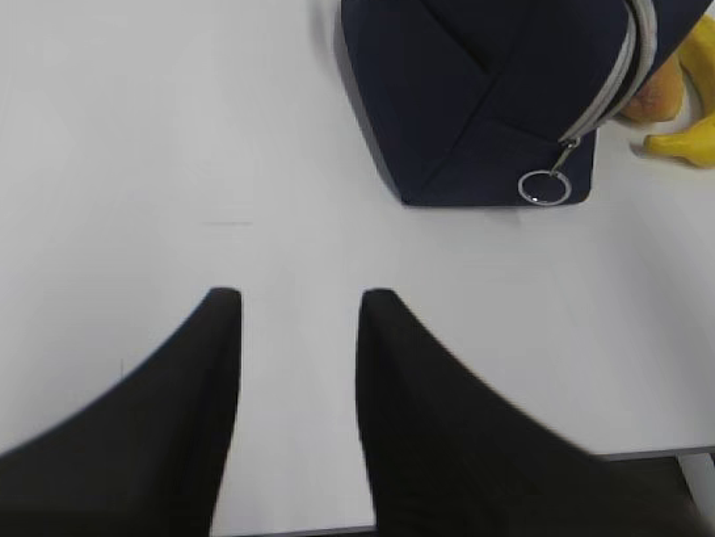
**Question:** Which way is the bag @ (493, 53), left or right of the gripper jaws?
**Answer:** right

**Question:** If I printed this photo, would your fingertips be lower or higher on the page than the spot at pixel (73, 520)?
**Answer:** higher

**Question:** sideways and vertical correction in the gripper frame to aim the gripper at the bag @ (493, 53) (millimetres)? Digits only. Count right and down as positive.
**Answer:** (100, -26)

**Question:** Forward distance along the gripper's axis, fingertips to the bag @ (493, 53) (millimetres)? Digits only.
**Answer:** 246

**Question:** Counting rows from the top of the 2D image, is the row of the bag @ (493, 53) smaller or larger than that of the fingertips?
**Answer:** smaller

